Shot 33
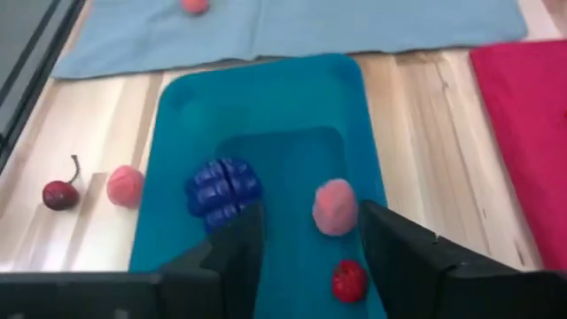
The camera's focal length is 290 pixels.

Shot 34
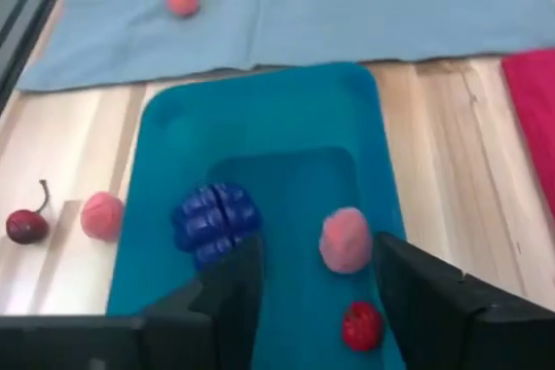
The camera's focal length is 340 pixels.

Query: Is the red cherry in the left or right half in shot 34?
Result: left
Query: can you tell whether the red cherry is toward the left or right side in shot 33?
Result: left
